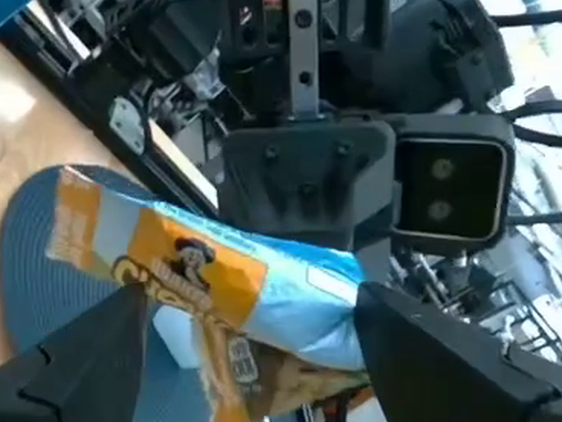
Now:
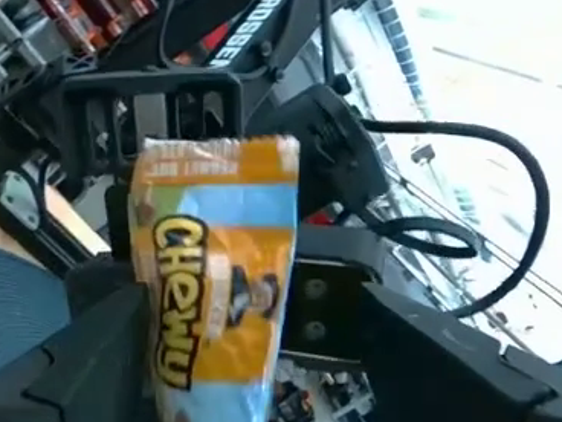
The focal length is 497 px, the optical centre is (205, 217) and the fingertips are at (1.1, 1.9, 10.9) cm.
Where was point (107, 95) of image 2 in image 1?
out of view
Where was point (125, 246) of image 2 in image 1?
[270, 114]
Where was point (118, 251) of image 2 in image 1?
[261, 119]
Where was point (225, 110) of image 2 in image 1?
out of view
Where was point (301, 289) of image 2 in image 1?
[427, 170]
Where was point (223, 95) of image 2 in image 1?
out of view
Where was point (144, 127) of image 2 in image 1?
[296, 5]
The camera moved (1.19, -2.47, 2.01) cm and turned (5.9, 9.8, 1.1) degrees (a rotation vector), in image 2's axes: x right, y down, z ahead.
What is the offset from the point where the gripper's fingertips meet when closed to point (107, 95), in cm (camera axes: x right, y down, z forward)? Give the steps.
Match in image 1: out of view, so can't triangulate
Estimated depth ≈ 15.4 cm
Right of the camera = (x − centre x) × depth ÷ focal length = (107 − 205) × 15.4 ÷ 497 = -3.0 cm
Down from the camera = (y − centre y) × depth ÷ focal length = (95 − 217) × 15.4 ÷ 497 = -3.8 cm
Offset = (right, down, depth) − fingertips = (-3.0, -3.8, 15.4) − (1.1, 1.9, 10.9) = (-4.1, -5.7, 4.5) cm
If I closed now, would that point be between the fingertips? no
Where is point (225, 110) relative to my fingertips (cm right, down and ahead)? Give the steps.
Match in image 1: out of view, so can't triangulate
Estimated depth ≈ 15.4 cm
Right of the camera = (x − centre x) × depth ÷ focal length = (225 − 205) × 15.4 ÷ 497 = 0.6 cm
Down from the camera = (y − centre y) × depth ÷ focal length = (110 − 217) × 15.4 ÷ 497 = -3.3 cm
Offset = (right, down, depth) − fingertips = (0.6, -3.3, 15.4) − (1.1, 1.9, 10.9) = (-0.5, -5.2, 4.5) cm
If I closed now, would that point be between the fingertips? no
